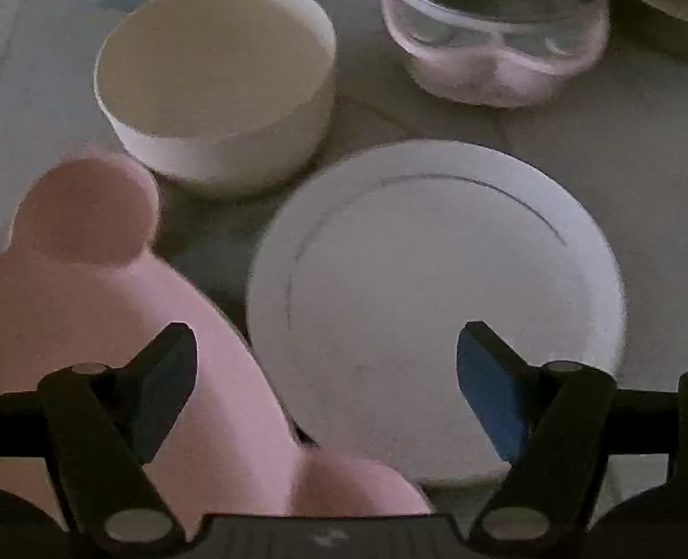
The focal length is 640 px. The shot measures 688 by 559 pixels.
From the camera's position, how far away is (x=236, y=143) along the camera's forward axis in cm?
25.6

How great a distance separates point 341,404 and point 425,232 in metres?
0.09

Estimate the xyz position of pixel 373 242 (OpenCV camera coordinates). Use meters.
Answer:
(0.013, -0.016, 0.292)

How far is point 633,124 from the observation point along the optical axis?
322mm

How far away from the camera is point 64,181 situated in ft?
0.90

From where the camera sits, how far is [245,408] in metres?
0.23

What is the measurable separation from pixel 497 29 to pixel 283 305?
0.494 feet

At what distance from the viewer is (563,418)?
3.42 inches

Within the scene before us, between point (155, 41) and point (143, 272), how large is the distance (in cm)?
12.3

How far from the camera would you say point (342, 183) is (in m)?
0.30

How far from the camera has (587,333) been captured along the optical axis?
0.866 feet

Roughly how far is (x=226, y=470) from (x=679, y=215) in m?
0.24

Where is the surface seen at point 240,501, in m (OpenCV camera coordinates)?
(-0.038, 0.084, 0.230)

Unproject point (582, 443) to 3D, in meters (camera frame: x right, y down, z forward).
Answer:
(0.031, 0.022, 0.080)

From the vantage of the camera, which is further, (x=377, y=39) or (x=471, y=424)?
(x=377, y=39)

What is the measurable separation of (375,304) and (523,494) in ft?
0.69

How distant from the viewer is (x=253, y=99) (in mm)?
300

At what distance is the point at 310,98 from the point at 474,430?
0.15m

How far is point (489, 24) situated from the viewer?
0.849 ft

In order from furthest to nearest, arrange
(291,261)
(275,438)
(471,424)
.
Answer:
1. (291,261)
2. (471,424)
3. (275,438)

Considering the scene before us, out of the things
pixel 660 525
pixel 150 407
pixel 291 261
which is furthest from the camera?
pixel 291 261

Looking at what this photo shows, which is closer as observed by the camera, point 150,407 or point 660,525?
point 660,525

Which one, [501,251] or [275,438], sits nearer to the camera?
[275,438]
